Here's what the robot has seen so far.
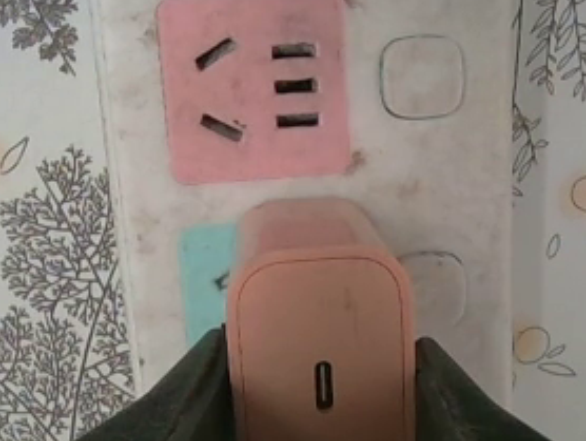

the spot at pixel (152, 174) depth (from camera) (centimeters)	15.6
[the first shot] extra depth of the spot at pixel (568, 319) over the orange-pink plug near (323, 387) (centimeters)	7.7
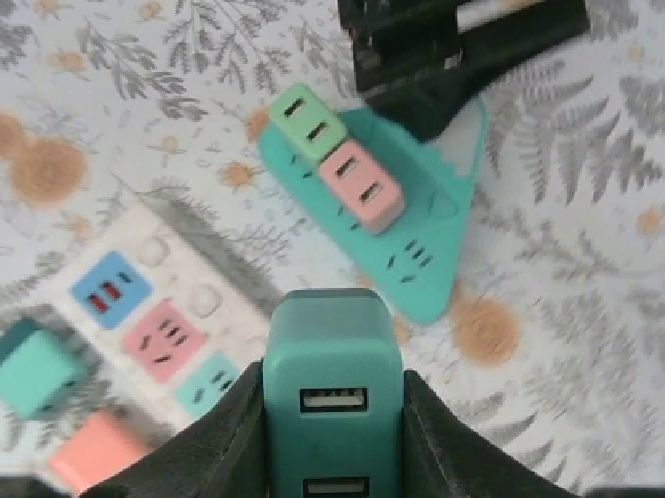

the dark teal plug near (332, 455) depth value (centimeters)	11.6
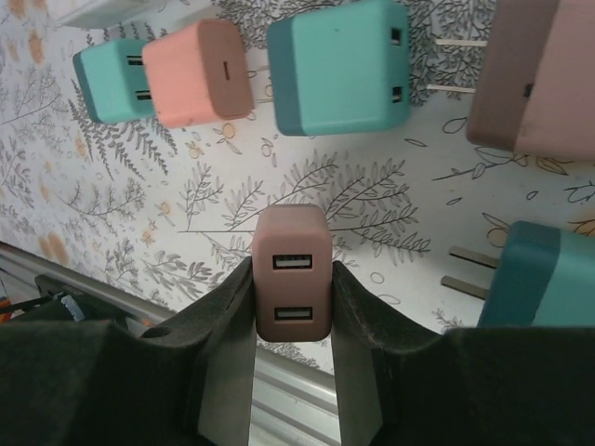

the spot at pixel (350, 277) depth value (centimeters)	12.2
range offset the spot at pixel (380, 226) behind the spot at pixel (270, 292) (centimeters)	4.0
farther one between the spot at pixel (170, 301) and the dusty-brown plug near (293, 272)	spot at pixel (170, 301)
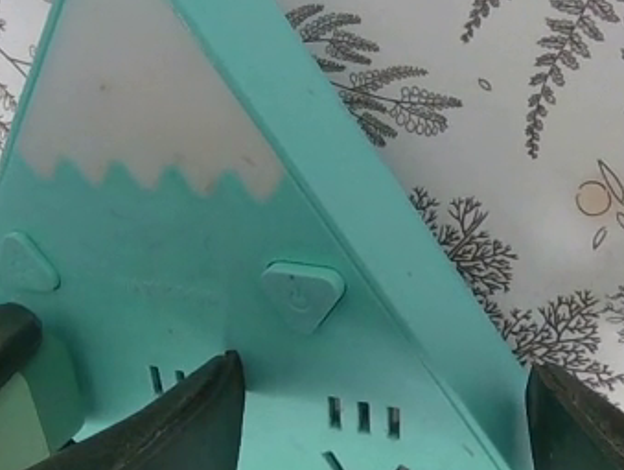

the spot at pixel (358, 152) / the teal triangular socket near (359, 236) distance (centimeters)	2.1
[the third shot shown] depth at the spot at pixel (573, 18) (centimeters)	8.2
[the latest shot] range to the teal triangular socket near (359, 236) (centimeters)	13.3
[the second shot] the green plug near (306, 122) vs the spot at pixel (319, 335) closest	spot at pixel (319, 335)
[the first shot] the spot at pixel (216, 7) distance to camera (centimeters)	15.1
